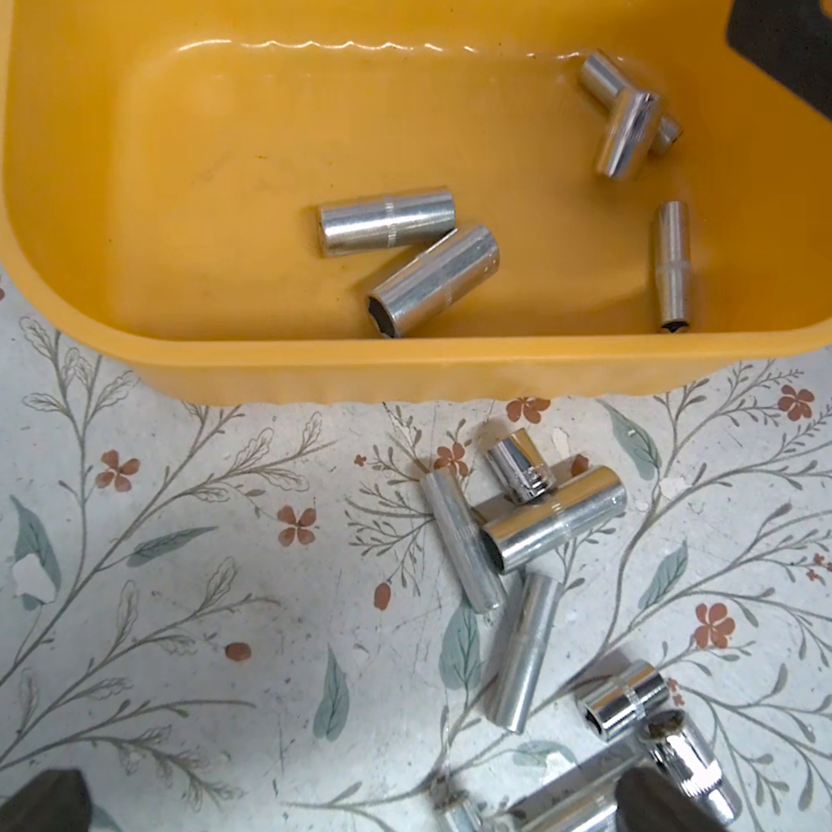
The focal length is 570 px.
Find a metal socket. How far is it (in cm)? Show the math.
Pixel: (567, 513)
Edges: (488, 555), (620, 484)
Span in pixels = √((620 − 488)² + (555 − 484)²) = 150 px
True span ≈ 5.1 cm
Distance = focal length × true span / span in pixels = 570 × 5.1 / 150 = 19.4 cm
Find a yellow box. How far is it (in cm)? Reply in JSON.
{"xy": [197, 107], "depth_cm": 21.2}
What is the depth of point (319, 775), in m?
0.176
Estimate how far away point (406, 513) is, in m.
0.193
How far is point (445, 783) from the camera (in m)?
0.178
